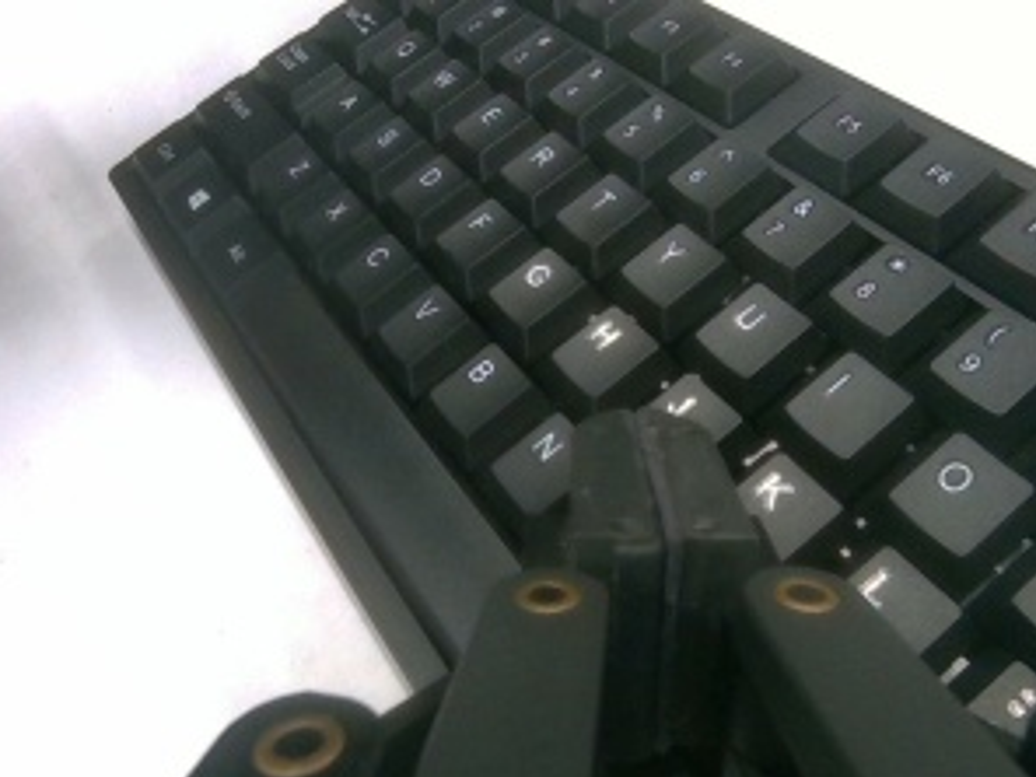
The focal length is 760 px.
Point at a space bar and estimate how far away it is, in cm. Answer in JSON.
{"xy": [439, 551], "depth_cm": 11.6}
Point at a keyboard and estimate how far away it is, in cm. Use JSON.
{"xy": [526, 215], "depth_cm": 14.6}
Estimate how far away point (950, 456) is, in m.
0.10
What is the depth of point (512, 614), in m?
0.07
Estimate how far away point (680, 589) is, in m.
0.07
